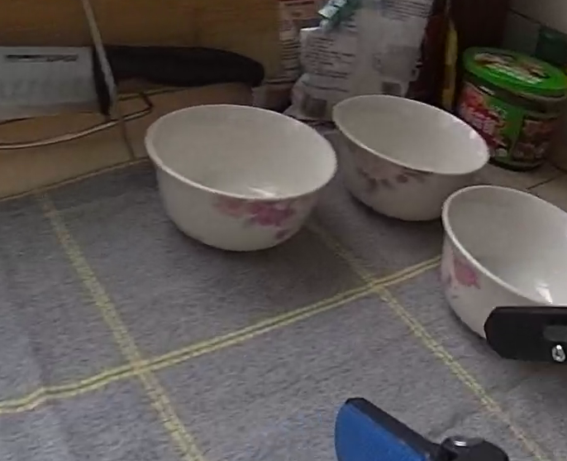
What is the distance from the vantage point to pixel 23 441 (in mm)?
234

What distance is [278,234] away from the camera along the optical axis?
0.350 meters

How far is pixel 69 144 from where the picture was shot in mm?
430

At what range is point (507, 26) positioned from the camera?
1.996 feet

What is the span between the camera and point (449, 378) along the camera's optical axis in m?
0.310

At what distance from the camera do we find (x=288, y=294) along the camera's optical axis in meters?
0.342

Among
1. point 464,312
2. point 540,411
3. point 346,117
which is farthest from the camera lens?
point 346,117

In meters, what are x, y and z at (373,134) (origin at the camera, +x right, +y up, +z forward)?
(0.069, 0.071, 0.458)

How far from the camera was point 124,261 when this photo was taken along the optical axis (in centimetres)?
34.2

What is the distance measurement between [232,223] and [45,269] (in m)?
0.107

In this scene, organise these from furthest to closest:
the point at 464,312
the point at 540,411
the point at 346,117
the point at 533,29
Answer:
the point at 533,29
the point at 346,117
the point at 464,312
the point at 540,411

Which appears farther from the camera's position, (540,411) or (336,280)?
(336,280)

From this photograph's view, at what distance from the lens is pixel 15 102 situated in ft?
1.170

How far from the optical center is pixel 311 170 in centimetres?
38.2

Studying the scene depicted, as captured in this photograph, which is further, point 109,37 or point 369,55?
point 369,55

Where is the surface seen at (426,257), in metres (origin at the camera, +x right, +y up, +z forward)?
(0.094, -0.017, 0.396)

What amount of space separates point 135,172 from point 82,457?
22.8 centimetres

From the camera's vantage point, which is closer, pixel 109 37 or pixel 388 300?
pixel 388 300

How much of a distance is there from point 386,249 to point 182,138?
14.8 cm

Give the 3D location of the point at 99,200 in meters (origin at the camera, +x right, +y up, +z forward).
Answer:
(-0.118, 0.020, 0.384)

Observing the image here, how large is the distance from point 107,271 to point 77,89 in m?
0.127

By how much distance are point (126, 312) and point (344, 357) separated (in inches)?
4.53

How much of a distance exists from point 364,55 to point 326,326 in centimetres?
26.9
